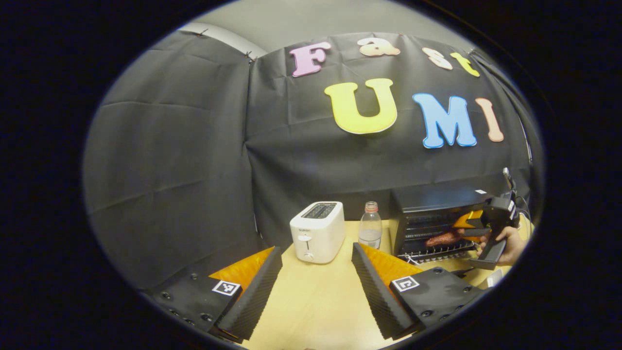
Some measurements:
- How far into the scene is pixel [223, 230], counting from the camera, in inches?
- 24.3 inches
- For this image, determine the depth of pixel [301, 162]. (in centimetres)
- 78.9 centimetres
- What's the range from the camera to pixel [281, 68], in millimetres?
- 801 millimetres
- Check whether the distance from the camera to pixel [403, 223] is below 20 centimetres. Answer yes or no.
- no
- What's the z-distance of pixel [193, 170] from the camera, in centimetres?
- 53.0 centimetres
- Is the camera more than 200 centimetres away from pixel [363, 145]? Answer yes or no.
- no
